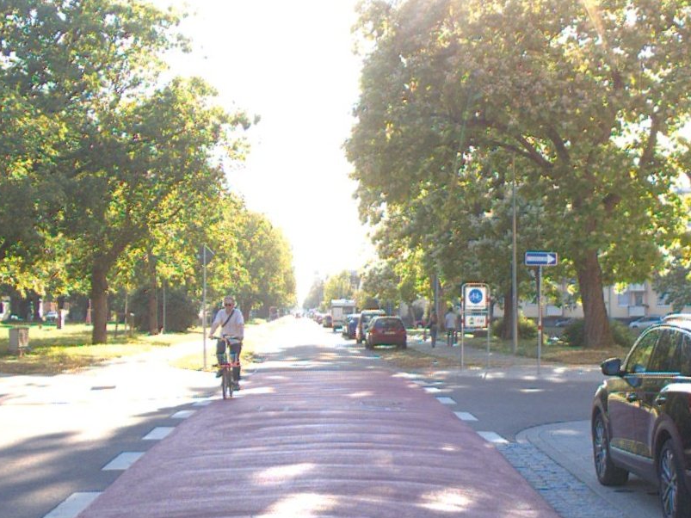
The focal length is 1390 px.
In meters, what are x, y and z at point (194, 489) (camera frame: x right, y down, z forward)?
(-1.37, 2.00, 12.68)

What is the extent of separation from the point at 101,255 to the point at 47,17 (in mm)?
14598

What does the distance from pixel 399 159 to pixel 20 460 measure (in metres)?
30.4

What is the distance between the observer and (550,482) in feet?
43.4

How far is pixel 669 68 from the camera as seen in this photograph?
127ft

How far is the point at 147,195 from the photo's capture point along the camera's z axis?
179 ft

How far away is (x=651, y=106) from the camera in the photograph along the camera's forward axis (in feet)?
126

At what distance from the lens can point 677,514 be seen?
10.3 m

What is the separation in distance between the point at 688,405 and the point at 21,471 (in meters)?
7.23

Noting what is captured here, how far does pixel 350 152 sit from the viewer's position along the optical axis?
137 ft

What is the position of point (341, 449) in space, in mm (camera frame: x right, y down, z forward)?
(-50, 2030, 15501)

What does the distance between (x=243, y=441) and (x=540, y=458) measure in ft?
12.1

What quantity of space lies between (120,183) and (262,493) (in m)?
33.9

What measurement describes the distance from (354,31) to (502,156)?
23.5 feet

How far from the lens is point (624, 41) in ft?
128

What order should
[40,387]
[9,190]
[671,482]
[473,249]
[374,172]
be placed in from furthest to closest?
[473,249], [374,172], [9,190], [40,387], [671,482]

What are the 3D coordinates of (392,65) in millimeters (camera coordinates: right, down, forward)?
(1405, -5374, 40773)

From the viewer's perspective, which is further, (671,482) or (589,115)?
(589,115)

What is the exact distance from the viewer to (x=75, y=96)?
141 ft

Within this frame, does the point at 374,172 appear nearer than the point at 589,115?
No

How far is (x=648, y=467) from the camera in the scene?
11023 millimetres

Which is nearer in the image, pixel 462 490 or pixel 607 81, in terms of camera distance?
pixel 462 490

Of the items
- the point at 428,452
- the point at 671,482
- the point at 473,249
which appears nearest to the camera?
the point at 671,482
